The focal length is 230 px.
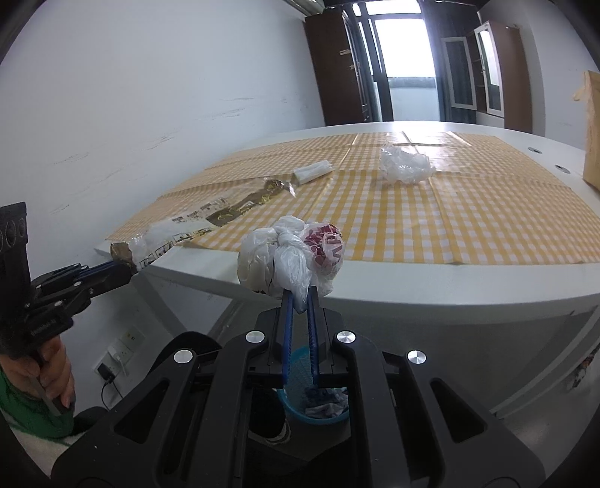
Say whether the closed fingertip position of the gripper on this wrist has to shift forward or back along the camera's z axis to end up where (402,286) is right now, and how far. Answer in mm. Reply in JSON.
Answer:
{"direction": "forward", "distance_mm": 60}

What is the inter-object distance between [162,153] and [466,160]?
0.99 m

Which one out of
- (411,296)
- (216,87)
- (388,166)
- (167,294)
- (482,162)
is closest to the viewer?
(411,296)

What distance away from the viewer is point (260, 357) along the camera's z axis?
0.07 meters

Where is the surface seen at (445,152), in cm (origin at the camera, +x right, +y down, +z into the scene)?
(38.9, -22.4, 48.7)

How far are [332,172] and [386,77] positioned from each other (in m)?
3.43

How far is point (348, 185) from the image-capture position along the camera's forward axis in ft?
1.32

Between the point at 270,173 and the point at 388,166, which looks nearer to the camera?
the point at 388,166

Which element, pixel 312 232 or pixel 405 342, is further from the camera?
pixel 405 342

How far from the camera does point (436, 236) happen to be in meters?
0.23

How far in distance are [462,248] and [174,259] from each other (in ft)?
1.27

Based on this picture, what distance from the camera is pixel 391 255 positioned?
0.23 metres

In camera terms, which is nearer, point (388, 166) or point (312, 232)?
point (312, 232)

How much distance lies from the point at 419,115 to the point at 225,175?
3.55 metres

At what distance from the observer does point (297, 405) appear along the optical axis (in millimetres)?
663

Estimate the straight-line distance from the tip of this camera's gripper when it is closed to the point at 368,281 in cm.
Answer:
9.9

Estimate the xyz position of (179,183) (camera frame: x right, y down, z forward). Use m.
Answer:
(-0.480, -0.224, 0.833)

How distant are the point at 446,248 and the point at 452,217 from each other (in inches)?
2.86

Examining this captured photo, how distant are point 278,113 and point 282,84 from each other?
296mm

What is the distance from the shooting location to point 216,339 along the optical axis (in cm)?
102.5

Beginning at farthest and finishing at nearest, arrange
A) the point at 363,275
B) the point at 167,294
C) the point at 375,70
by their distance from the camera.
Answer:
the point at 375,70 > the point at 167,294 > the point at 363,275

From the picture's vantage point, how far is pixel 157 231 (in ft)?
0.53

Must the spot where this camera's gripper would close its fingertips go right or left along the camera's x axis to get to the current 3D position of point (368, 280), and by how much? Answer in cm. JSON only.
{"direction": "right", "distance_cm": 6.4}

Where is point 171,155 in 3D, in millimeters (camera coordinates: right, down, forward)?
(-501, -328, 779)

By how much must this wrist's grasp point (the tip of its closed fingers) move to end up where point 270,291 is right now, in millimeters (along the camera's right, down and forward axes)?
(-17, -7, -3)

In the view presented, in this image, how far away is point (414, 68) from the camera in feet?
8.14

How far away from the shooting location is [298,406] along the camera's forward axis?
2.174 ft
